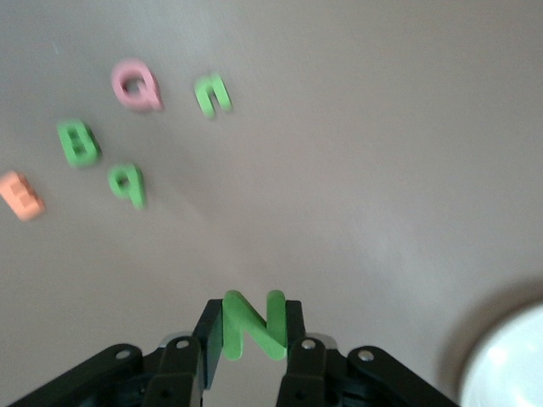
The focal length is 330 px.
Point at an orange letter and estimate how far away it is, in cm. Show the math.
Position in the image: (21, 194)
Opposite edges: (8, 204), (30, 187)
Span in the image = √((30 - 8)² + (204 - 187)²) = 28 px
True span ≈ 2.1 cm
Depth = focal length × true span / span in the image = 330 × 2.1 / 28 = 24.8 cm
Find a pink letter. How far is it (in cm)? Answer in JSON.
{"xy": [135, 84], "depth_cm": 25.9}
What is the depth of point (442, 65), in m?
0.267
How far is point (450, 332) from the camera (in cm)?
31.5
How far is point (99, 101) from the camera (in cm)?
26.1
